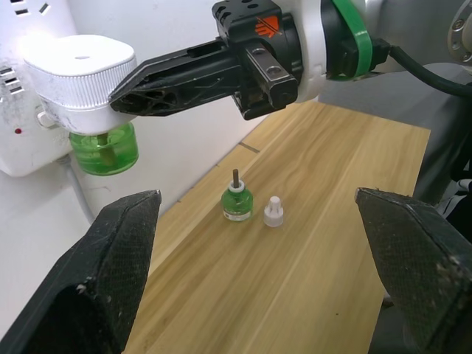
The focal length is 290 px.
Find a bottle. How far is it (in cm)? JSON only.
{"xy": [105, 151], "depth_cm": 19.1}
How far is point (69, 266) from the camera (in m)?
0.061
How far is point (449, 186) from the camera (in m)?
0.916
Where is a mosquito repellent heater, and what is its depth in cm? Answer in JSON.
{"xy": [77, 69], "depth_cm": 15.2}
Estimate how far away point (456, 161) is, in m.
0.845
